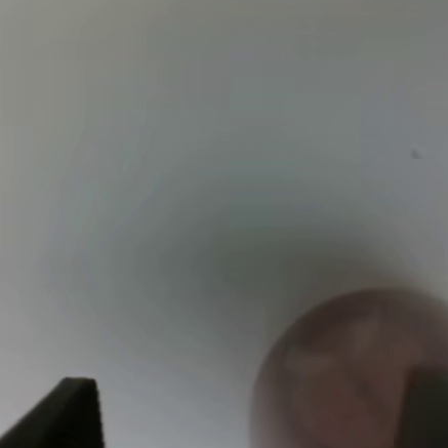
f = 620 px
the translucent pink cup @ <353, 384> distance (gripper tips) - 1.9 inches
